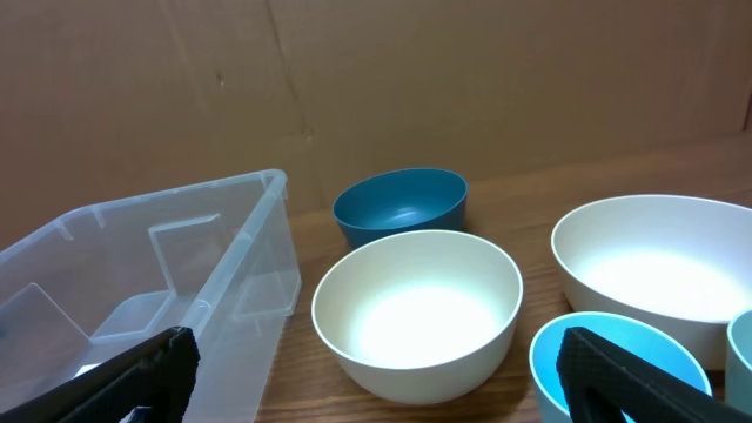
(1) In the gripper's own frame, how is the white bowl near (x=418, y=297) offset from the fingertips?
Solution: right 4.4 centimeters, down 16.6 centimeters, forward 23.8 centimeters
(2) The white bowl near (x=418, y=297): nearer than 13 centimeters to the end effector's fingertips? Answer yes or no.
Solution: no
